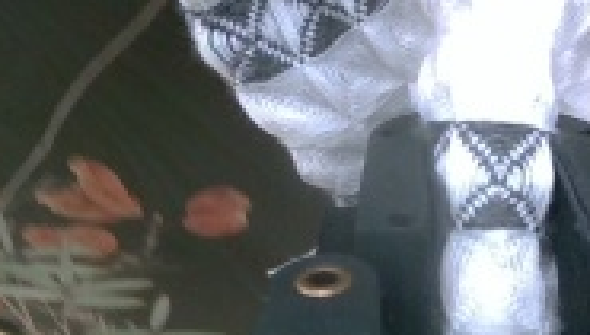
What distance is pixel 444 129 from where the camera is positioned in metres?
0.08

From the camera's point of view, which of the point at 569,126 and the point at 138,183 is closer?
the point at 569,126

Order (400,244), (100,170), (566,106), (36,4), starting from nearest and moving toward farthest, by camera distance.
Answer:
(400,244)
(566,106)
(36,4)
(100,170)

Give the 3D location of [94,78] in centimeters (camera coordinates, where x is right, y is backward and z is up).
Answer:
(-3.8, -14.3, 1.8)

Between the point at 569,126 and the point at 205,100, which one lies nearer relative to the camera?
the point at 569,126

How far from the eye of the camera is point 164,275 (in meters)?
0.20

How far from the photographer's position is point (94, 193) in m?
0.17

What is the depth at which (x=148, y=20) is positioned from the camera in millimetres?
132

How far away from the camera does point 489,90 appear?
82 millimetres

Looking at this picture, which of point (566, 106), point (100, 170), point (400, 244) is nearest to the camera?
point (400, 244)

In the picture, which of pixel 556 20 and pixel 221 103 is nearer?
pixel 556 20

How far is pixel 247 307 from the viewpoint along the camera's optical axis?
0.21 m

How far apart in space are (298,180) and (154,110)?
1.52 inches

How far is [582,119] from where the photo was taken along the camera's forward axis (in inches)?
3.73

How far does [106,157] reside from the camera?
6.38 inches

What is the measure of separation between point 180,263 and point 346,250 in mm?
122

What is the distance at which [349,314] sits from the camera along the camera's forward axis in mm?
66

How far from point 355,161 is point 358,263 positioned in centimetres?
3.2

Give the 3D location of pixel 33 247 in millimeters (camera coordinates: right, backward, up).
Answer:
(-64, -187, -19)

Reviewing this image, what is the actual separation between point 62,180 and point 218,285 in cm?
5.7

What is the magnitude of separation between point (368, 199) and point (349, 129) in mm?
22

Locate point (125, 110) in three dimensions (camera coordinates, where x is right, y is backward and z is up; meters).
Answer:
(-0.034, -0.150, 0.012)
